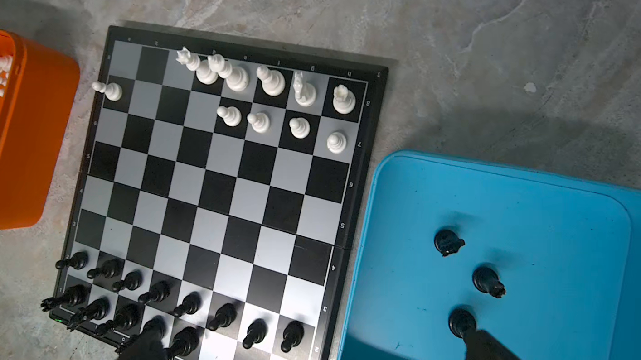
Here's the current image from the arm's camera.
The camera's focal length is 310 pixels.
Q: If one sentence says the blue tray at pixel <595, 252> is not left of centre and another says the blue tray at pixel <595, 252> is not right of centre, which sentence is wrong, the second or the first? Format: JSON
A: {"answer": "the second"}
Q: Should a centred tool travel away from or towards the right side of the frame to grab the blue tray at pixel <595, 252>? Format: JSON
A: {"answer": "towards"}
